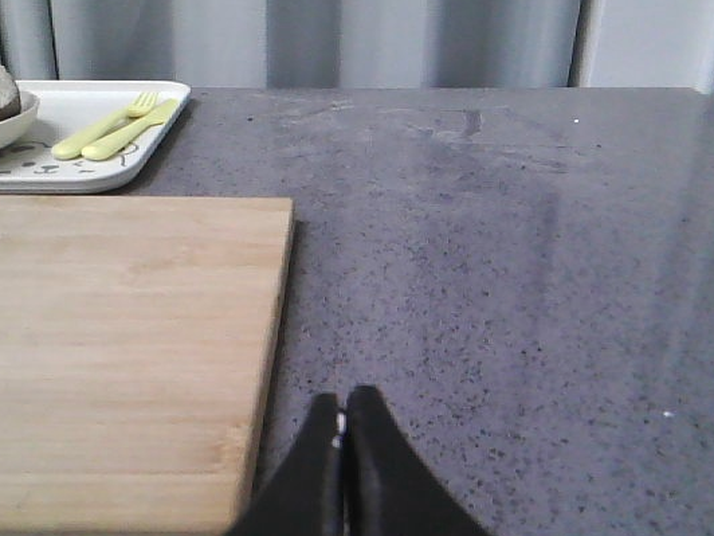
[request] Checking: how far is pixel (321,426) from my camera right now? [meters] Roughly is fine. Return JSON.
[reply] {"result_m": 0.10}
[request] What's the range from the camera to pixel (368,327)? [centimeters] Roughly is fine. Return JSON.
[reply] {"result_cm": 31}
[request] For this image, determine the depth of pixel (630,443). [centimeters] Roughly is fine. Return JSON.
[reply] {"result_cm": 24}
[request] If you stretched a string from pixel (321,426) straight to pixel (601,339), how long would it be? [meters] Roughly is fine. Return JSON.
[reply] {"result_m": 0.23}
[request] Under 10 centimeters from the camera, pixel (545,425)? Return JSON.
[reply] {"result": false}
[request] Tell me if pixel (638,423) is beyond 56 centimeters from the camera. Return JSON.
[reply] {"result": false}
